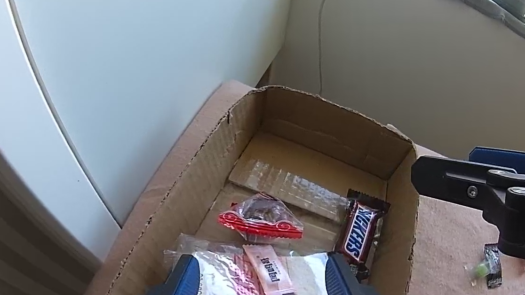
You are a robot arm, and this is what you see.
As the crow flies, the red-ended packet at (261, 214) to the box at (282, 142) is 13 cm.
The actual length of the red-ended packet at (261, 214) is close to 5 cm.
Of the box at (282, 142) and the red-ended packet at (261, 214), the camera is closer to the red-ended packet.
